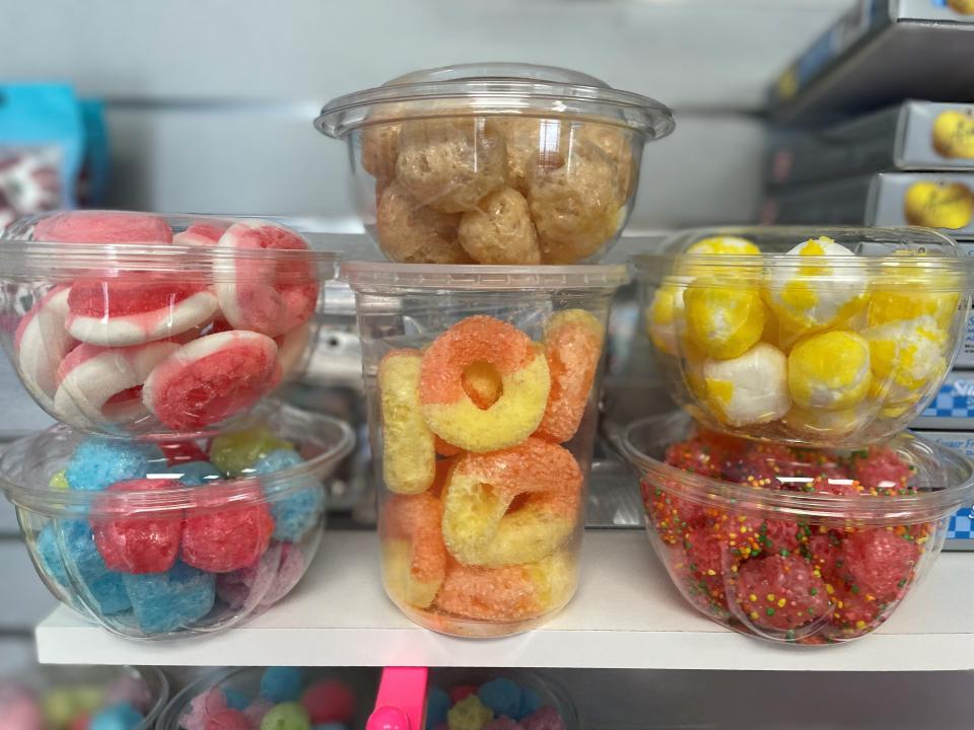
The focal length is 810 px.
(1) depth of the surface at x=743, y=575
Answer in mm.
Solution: roughly 332 mm
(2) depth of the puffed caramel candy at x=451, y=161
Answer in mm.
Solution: roughly 305 mm
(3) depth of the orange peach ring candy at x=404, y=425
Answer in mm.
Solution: roughly 320 mm
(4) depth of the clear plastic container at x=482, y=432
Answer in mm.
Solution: roughly 308 mm
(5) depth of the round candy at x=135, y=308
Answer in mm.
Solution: roughly 312 mm
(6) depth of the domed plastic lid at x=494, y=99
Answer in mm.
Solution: roughly 311 mm
